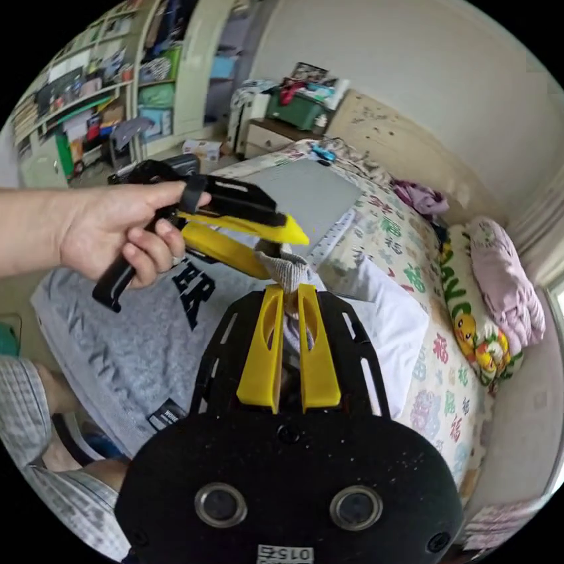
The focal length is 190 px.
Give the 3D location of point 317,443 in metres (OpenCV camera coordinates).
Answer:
(0.009, 0.045, 0.039)

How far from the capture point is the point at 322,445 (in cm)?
3.9

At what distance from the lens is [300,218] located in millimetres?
744

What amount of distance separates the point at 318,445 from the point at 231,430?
1.00 inches

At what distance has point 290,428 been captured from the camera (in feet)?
0.146

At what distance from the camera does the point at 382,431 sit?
0.040 metres

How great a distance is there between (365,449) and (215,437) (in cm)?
4.4

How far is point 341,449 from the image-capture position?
37 mm

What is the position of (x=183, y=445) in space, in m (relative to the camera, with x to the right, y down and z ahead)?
(-0.030, 0.047, 0.037)

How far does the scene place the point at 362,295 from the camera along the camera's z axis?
0.466m

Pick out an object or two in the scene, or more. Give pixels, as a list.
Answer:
- bed [399,245]
- gray long sleeve [118,345]

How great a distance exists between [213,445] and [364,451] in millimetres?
43

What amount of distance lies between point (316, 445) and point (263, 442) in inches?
0.59

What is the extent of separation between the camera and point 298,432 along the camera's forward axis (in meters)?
0.043

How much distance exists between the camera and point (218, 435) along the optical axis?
1.64 inches
